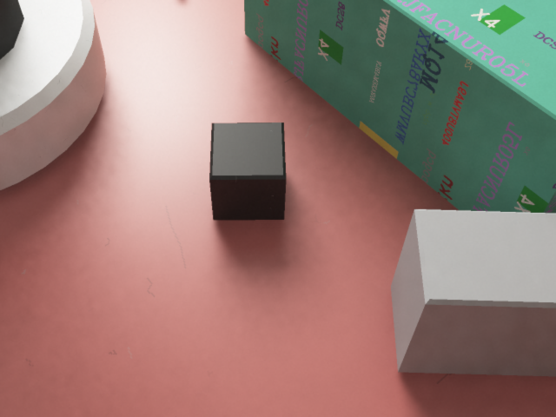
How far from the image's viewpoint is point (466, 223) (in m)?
0.212

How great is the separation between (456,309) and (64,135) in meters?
0.169

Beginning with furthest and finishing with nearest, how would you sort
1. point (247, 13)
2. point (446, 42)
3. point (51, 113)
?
1. point (247, 13)
2. point (51, 113)
3. point (446, 42)

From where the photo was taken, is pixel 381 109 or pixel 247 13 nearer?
pixel 381 109

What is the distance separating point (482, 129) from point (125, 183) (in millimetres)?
139

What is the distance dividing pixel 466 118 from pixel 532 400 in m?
0.098

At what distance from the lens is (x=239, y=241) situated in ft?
0.875

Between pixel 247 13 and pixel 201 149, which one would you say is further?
pixel 247 13

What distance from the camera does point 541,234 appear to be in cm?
21.0

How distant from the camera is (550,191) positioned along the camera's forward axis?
23.2 centimetres

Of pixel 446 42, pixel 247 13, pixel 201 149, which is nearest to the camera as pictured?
pixel 446 42

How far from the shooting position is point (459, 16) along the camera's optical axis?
24.1cm

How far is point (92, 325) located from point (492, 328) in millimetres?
134

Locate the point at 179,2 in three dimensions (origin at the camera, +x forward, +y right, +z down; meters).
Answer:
(0.349, -0.049, -0.103)

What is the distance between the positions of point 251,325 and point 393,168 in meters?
0.092

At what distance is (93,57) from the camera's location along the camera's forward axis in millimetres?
287

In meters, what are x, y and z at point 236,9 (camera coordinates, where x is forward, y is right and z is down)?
(0.347, -0.020, -0.099)

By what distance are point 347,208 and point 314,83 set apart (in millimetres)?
65

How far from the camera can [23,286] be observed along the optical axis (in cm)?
25.3

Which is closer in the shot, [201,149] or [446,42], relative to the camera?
[446,42]

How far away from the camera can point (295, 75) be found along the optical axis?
318 millimetres

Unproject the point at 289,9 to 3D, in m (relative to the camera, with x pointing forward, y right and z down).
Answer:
(0.294, 0.005, -0.084)

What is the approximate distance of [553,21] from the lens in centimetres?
24.0
